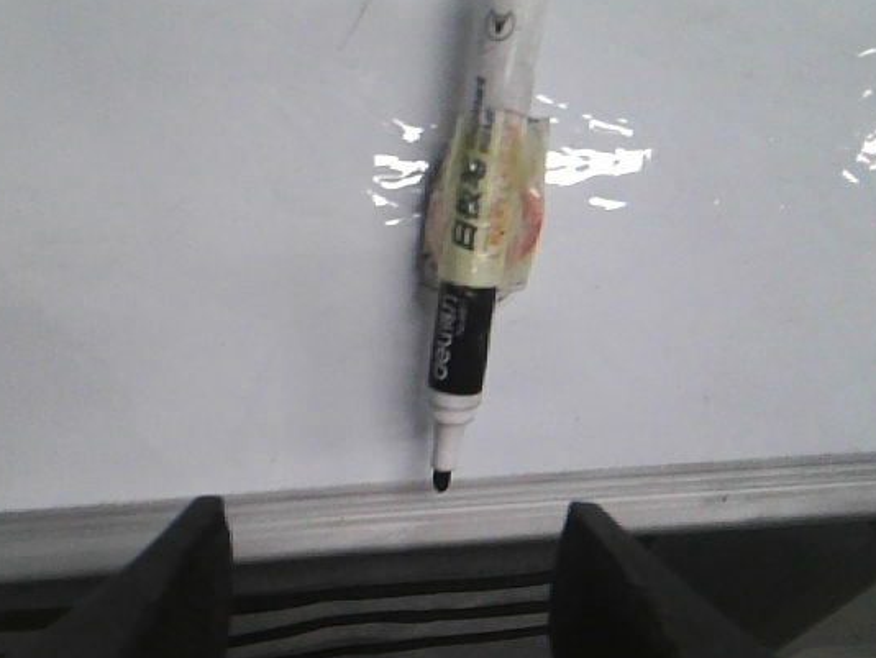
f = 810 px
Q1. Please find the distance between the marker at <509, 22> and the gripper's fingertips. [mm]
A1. 126 millimeters

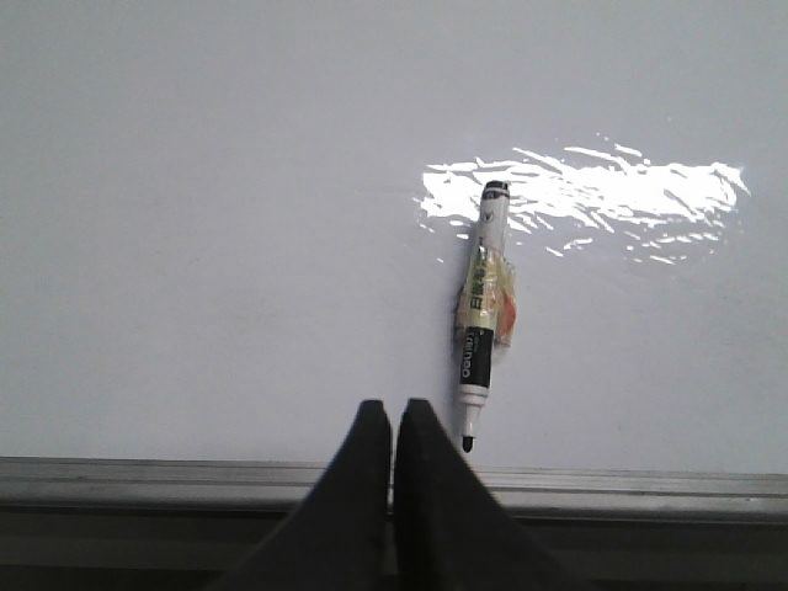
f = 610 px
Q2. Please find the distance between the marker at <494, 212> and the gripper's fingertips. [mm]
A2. 211 millimeters

